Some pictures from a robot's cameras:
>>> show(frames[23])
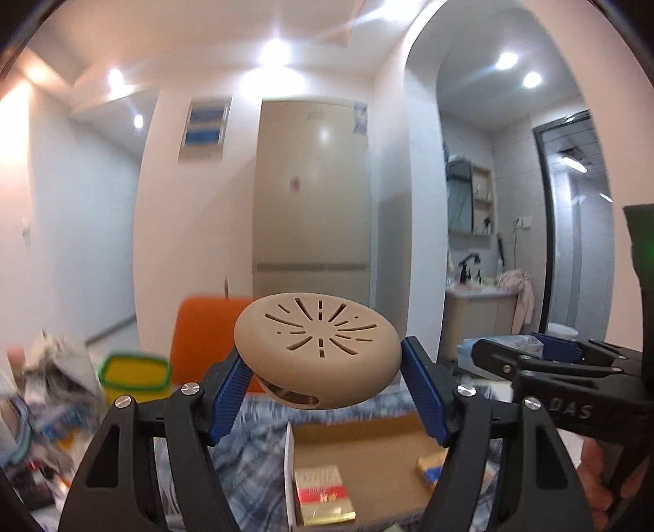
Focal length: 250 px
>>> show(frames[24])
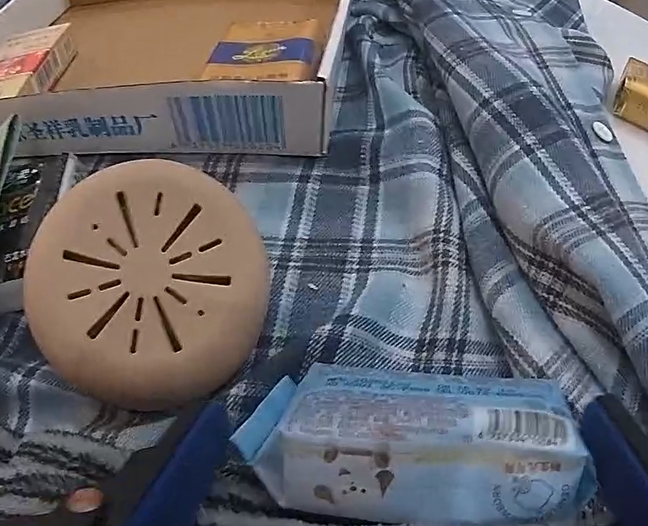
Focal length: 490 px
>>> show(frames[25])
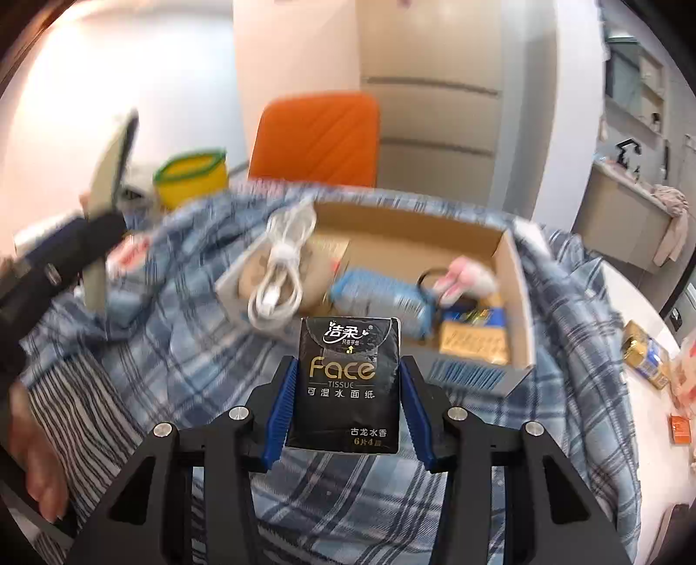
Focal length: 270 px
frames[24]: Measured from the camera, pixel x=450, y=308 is 6.3 in away.
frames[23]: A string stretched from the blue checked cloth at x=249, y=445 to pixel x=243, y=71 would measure 83.2 in.
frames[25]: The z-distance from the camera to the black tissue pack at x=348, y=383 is 4.1 in.
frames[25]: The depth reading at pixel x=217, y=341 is 8.1 in.
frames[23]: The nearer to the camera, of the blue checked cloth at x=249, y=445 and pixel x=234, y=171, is the blue checked cloth at x=249, y=445.
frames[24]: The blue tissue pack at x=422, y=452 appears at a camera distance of 3.8 in.
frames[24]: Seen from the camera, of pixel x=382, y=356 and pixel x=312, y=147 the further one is pixel x=312, y=147.
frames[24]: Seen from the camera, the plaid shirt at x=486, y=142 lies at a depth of 7.1 in.
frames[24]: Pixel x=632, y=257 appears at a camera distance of 5.4 in.
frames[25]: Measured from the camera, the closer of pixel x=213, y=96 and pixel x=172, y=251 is pixel x=172, y=251.
